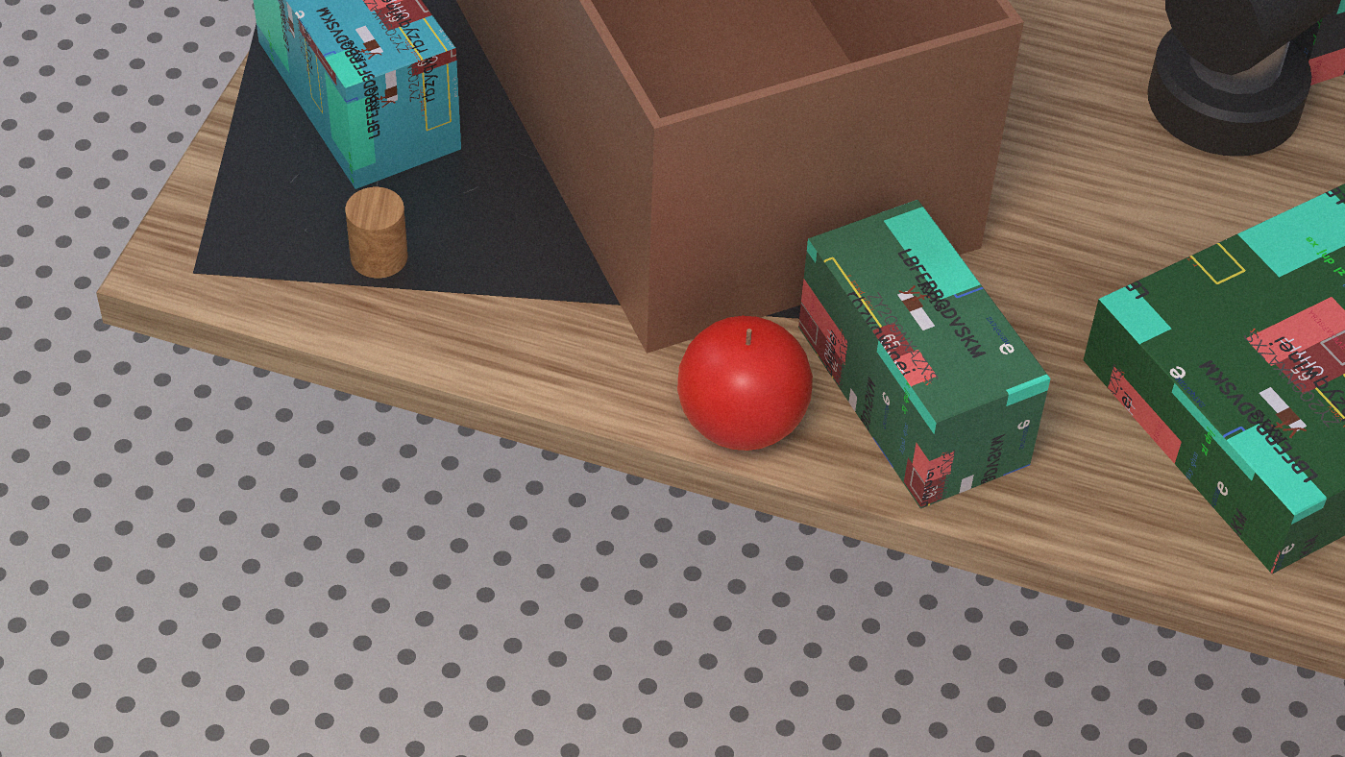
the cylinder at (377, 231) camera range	1.33 m
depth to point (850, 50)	1.46 m
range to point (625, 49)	1.47 m
